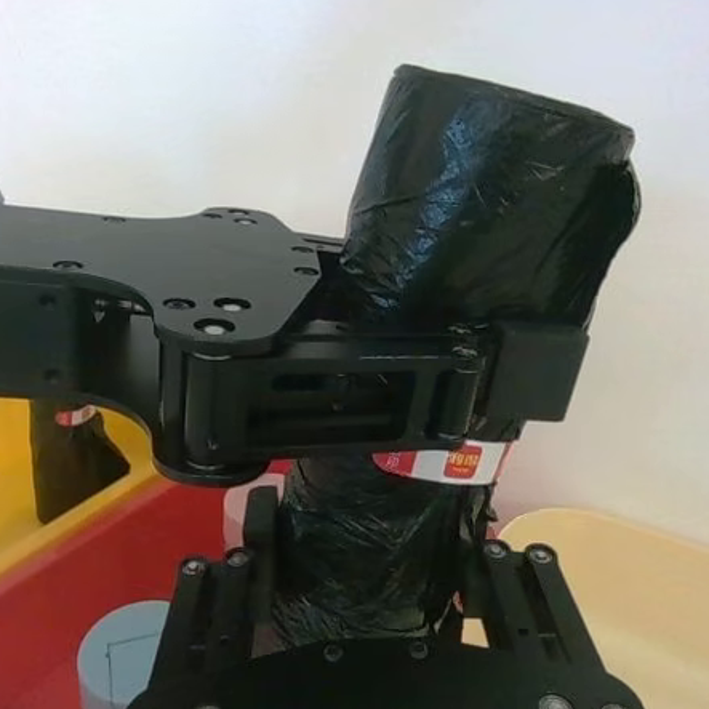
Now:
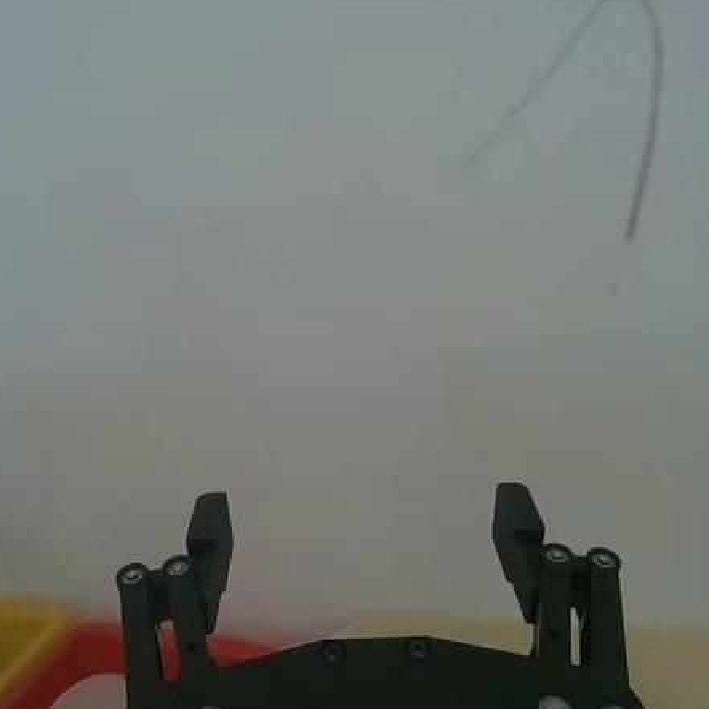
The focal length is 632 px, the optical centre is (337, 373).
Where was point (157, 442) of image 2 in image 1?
hidden
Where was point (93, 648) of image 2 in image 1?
hidden
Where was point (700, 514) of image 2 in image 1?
out of view
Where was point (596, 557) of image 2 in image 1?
on the gripper
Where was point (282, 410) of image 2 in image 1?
hidden
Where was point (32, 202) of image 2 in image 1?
out of view
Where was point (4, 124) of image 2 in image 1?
out of view
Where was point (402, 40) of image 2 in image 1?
out of view
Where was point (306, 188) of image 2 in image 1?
out of view
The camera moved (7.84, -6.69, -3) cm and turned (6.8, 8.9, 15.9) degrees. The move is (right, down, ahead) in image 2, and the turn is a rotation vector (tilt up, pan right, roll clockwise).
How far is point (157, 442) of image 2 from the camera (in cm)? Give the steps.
Match in image 1: hidden, so can't triangulate
Depth by eye ≈ 40.9 cm
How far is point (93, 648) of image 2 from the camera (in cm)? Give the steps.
Match in image 1: hidden, so can't triangulate
Depth by eye ≈ 43.3 cm
